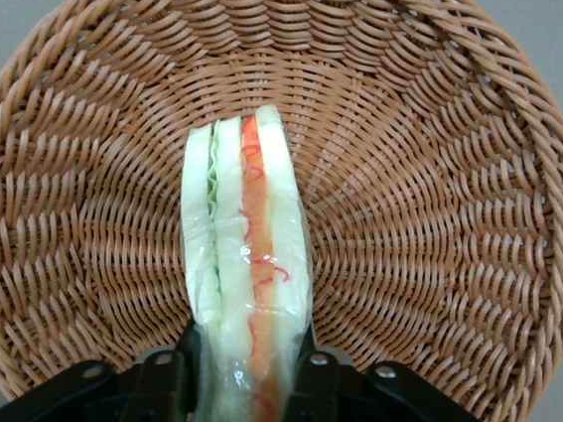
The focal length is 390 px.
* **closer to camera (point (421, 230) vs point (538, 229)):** Point (538, 229)
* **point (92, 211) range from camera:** 22 cm
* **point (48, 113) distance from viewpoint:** 18 cm
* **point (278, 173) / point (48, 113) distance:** 12 cm
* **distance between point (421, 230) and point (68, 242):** 20 cm
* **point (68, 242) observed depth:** 22 cm
